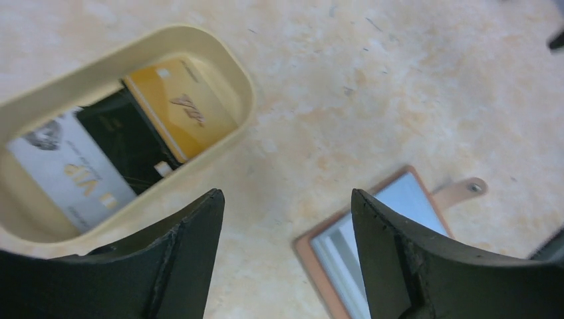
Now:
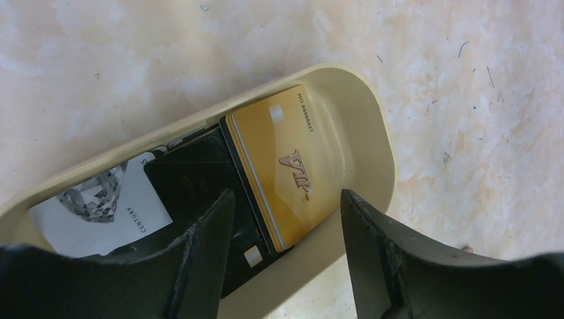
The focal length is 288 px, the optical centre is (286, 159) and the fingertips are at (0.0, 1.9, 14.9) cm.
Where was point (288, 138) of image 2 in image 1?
[175, 87]
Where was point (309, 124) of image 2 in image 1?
[194, 78]
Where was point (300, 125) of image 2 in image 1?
[186, 78]
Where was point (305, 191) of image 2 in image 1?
[198, 120]
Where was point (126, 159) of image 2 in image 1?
[64, 111]
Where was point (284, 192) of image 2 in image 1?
[179, 122]
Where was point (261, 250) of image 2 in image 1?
[170, 163]
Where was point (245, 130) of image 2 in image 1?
[139, 85]
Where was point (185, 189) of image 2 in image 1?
[104, 126]
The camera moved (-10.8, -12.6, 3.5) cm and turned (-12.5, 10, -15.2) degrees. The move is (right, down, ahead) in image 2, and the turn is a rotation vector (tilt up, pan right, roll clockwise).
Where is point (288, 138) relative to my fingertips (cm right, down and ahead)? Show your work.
Same point in image 1: (175, 87)
Lens distortion: small
With the camera's turn undone = (175, 87) rotated by (12.5, -10, 15.2) degrees = (135, -35)
Parallax in y = -35 - 138 = -173 px
Pixels from centre = -35 - 159 = -194 px
Depth = (focal length * move down - pixels from centre * move ahead) / parallax = (288 * (-12.6) - (-194) * 3.5) / (-173) = (-3628.8 - (-679)) / (-173) = -2949.8 / (-173) = 17.1 cm
Right of the camera = (x - centre x) * depth / focal length = (288 - 286) * 17.1 / 288 = 0.1 cm
Down from the camera = (y - centre y) * depth / focal length = (138 - 159) * 17.1 / 288 = -1.2 cm
Offset = (right, down, depth) - fingertips = (0.1, -1.2, 17.1) - (0.0, 1.9, 14.9) = (0.1, -3.1, 2.2) cm
If I closed now, would that point be between the fingertips? no
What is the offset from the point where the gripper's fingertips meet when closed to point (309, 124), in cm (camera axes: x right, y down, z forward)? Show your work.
Same point in image 1: (194, 78)
Lens distortion: small
With the camera's turn undone = (194, 78) rotated by (12.5, -10, 15.2) degrees = (161, -38)
Parallax in y = -38 - 124 = -162 px
Pixels from centre = -38 - 159 = -197 px
Depth = (focal length * move down - pixels from centre * move ahead) / parallax = (288 * (-12.6) - (-197) * 3.5) / (-162) = (-3628.8 - (-689.5)) / (-162) = -2939.3 / (-162) = 18.1 cm
Right of the camera = (x - centre x) * depth / focal length = (309 - 286) * 18.1 / 288 = 1.4 cm
Down from the camera = (y - centre y) * depth / focal length = (124 - 159) * 18.1 / 288 = -2.2 cm
Offset = (right, down, depth) - fingertips = (1.4, -2.2, 18.1) - (0.0, 1.9, 14.9) = (1.4, -4.1, 3.2) cm
If I closed now, would that point be between the fingertips? no
